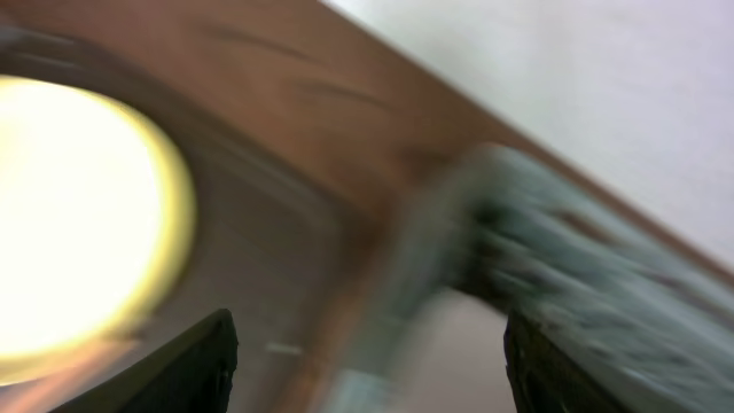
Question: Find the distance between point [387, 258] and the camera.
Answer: The depth is 0.286 m.

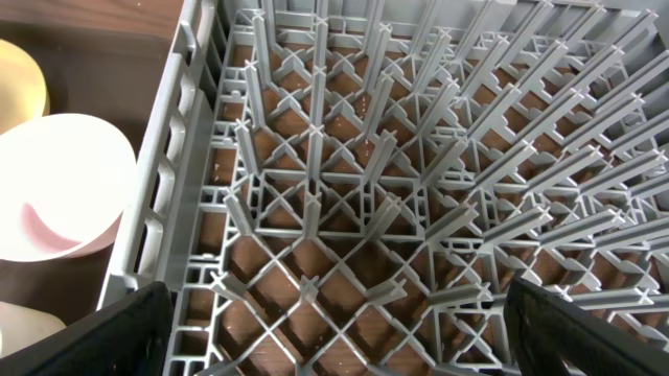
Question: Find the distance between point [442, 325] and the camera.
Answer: The depth is 0.277 m.

